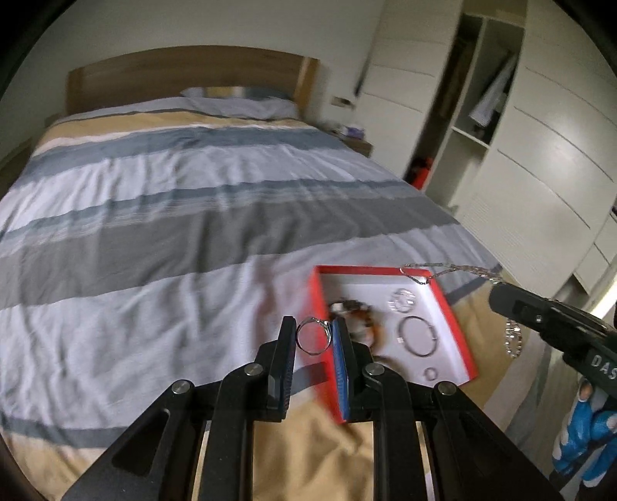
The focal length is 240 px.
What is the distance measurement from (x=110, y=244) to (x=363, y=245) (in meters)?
0.459

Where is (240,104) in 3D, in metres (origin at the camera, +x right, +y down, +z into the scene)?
(-0.434, -0.948, 1.147)

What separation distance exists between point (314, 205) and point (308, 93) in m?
1.502

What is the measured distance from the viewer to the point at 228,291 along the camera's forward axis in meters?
0.302

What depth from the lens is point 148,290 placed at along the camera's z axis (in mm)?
260

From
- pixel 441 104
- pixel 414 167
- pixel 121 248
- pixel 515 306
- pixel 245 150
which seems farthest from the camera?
pixel 414 167

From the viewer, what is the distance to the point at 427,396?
0.216 feet

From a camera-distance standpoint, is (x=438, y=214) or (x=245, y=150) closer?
(x=438, y=214)

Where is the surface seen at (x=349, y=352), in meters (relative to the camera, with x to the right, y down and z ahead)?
(0.015, 0.036, 0.091)

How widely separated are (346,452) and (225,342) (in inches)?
7.22

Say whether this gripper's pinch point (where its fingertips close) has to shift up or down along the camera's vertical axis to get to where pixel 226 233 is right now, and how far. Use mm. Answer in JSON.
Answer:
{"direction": "up", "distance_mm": 84}

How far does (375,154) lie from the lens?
1730 mm

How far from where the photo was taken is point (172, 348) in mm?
220

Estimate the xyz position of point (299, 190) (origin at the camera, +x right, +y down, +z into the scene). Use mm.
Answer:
(-34, -174, 557)

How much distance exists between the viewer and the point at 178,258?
12.37 inches

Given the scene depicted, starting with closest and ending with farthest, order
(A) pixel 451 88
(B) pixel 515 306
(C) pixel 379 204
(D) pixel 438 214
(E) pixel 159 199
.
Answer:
1. (B) pixel 515 306
2. (E) pixel 159 199
3. (C) pixel 379 204
4. (D) pixel 438 214
5. (A) pixel 451 88

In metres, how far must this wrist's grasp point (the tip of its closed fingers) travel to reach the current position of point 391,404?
0.074

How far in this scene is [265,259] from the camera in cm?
35.6

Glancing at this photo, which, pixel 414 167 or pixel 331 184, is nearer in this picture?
pixel 331 184

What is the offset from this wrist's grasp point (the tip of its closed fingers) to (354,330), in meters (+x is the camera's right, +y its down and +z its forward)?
(0.055, 0.056, 0.174)

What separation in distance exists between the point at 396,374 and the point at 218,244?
345 mm

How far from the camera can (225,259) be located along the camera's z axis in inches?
13.44

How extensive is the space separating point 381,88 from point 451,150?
749mm

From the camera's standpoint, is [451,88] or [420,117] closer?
[451,88]

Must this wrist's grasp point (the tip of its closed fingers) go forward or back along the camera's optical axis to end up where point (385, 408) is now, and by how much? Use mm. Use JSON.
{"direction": "back", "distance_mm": 71}

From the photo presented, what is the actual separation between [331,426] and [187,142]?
0.927 m

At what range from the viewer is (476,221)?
3.759ft
